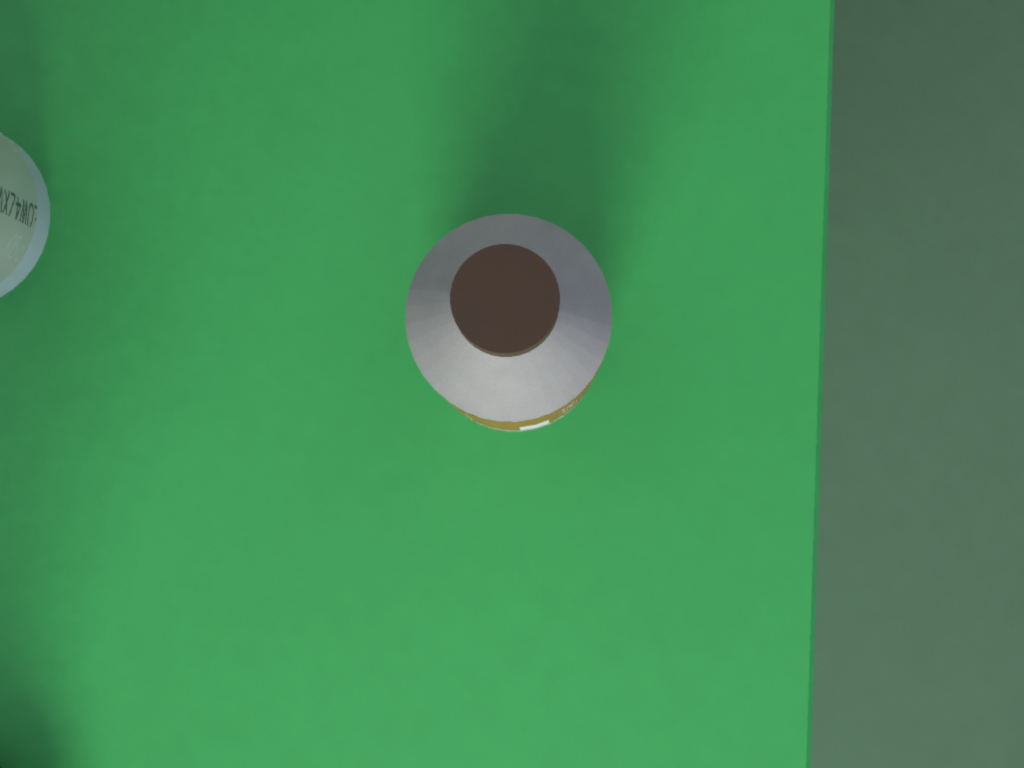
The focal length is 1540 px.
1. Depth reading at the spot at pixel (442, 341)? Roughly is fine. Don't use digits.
forty-five centimetres
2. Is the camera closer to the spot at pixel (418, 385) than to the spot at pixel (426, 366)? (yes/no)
no
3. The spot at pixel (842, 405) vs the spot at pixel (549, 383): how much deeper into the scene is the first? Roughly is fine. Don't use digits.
seventy-two centimetres
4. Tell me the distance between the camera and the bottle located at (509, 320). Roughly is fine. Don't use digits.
forty-two centimetres
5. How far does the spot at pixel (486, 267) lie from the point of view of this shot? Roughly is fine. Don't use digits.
forty-two centimetres
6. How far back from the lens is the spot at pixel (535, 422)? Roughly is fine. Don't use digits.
fifty centimetres
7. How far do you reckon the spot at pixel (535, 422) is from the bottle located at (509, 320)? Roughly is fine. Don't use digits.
nine centimetres
